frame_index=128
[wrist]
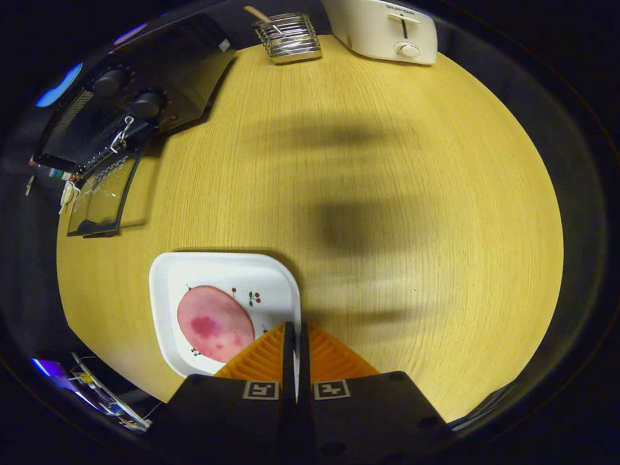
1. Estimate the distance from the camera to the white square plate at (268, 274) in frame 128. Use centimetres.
The picture puts the white square plate at (268, 274) in frame 128 at a depth of 15.7 centimeters.
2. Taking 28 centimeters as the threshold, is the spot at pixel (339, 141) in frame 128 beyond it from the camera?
No
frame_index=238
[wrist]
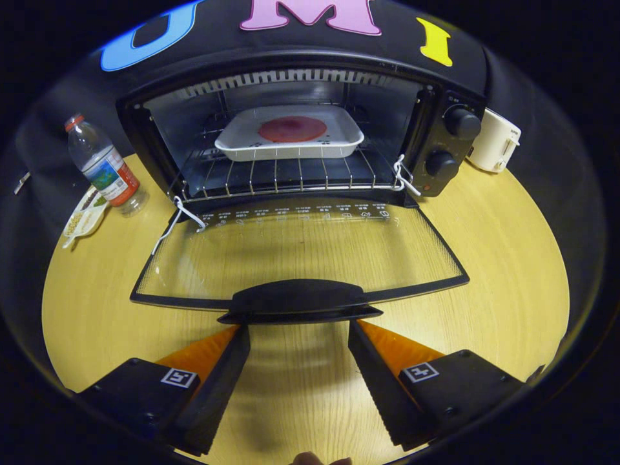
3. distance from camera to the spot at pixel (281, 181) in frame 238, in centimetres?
The spot at pixel (281, 181) in frame 238 sits 20.5 centimeters from the camera.
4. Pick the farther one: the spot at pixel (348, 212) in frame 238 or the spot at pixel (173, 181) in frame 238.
Measured from the camera, the farther of the spot at pixel (348, 212) in frame 238 and the spot at pixel (173, 181) in frame 238 is the spot at pixel (348, 212) in frame 238.
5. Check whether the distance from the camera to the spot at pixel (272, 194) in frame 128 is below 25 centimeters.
Yes
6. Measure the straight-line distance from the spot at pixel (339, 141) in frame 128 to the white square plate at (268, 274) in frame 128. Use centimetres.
distance from the spot at pixel (339, 141) in frame 128 to the white square plate at (268, 274) in frame 128 is roughly 13.8 centimeters
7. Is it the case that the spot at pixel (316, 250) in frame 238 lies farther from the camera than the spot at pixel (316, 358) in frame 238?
Yes
